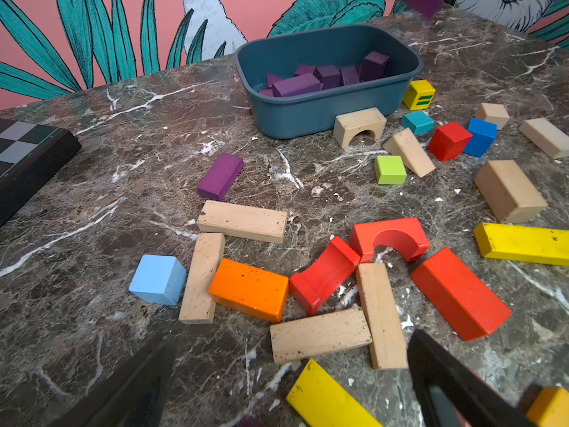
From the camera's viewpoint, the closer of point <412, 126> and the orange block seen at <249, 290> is the orange block seen at <249, 290>.
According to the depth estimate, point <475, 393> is 64 mm from the camera.
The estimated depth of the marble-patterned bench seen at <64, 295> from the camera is 222 mm.
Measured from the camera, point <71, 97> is 406 mm away.
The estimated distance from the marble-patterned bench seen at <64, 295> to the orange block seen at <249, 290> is 175 mm.
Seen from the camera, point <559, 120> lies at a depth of 336 mm.
